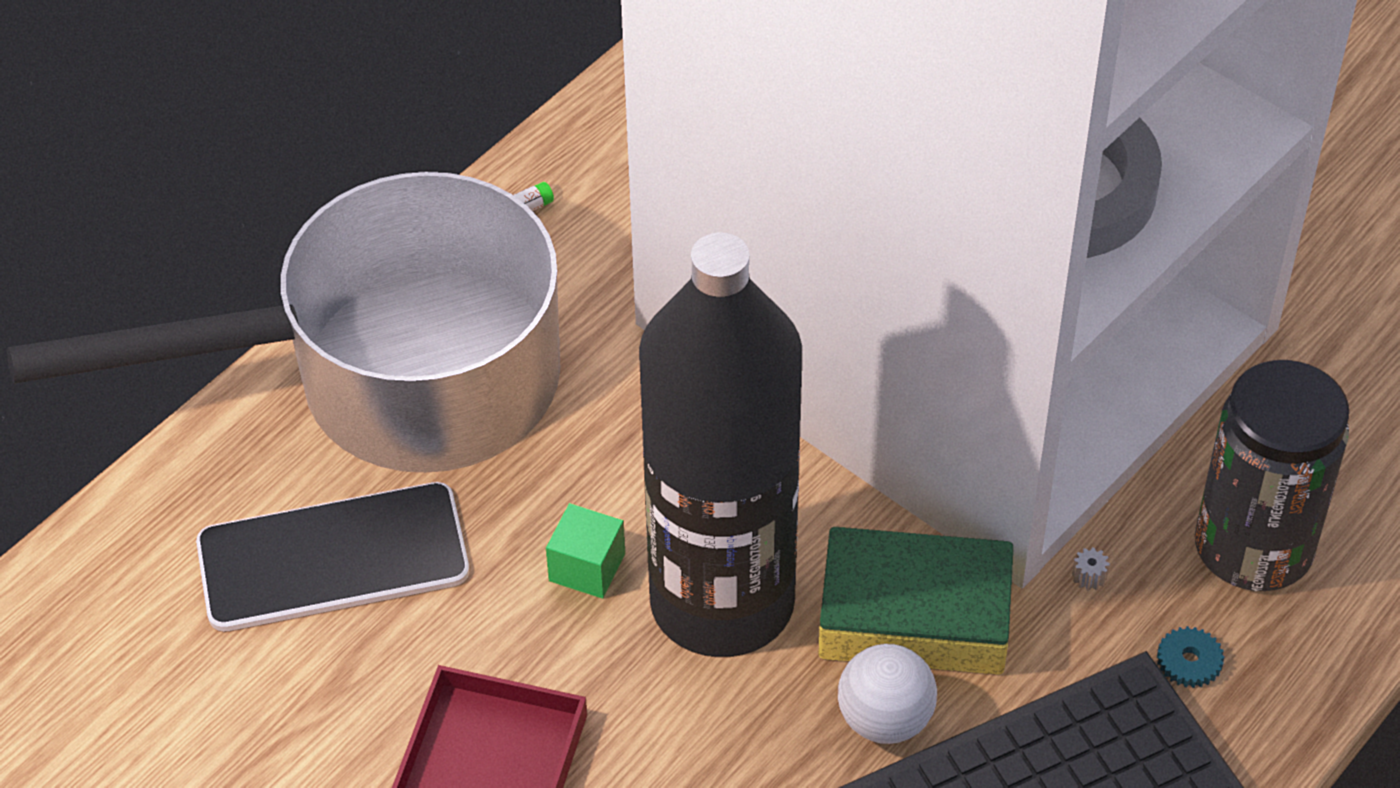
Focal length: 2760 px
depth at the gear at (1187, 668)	5 feet.
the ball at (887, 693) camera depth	5 feet.
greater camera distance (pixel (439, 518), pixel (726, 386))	Pixel (439, 518).
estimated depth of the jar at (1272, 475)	5 feet.
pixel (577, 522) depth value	5 feet.
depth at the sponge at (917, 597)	5 feet.
